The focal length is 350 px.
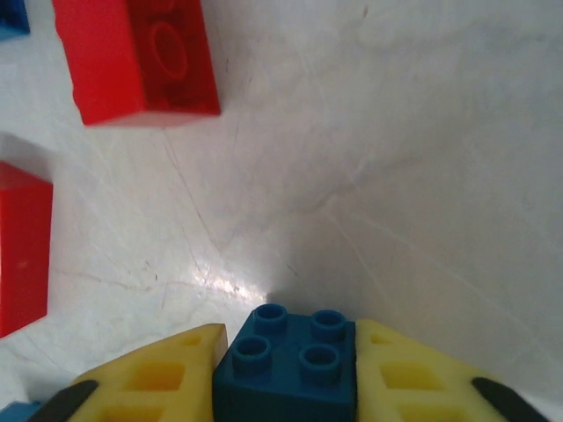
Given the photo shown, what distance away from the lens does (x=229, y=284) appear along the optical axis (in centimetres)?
11.3

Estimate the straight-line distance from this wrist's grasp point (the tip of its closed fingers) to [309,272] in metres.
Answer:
0.02

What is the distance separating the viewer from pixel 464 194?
0.08 m

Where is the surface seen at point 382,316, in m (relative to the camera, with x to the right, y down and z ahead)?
(0.030, 0.029, 0.097)

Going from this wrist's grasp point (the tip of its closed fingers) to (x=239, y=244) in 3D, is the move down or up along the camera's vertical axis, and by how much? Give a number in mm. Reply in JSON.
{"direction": "up", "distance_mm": 25}

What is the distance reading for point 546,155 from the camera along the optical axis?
75mm

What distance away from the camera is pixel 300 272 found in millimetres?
103

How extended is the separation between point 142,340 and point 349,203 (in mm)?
98

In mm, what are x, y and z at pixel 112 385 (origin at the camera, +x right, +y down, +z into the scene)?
(-30, 31, 61)

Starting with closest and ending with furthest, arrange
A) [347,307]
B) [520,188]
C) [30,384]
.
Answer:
[520,188] < [347,307] < [30,384]

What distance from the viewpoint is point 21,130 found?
0.13 m

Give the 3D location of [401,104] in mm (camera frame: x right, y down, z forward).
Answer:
(30, -26, 83)

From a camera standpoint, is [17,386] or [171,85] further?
[17,386]

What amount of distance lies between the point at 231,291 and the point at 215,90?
0.06 metres

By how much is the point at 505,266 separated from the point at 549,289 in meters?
0.01

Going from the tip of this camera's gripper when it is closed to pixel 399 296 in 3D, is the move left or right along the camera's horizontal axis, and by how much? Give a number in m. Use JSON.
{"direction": "right", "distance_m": 0.032}

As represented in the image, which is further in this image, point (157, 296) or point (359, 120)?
point (157, 296)

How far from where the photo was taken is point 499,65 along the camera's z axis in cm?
7.5

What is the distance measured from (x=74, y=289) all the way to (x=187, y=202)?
0.236 ft

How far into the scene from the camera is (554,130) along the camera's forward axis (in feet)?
0.24

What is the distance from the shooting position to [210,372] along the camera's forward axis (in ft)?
0.21

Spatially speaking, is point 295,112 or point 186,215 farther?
point 186,215

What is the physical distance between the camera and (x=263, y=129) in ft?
0.32

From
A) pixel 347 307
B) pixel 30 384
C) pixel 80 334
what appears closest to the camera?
pixel 347 307

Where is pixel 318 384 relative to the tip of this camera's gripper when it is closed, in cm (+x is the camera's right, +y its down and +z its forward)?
(0.7, 0.0, -2.4)

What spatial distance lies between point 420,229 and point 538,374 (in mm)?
46
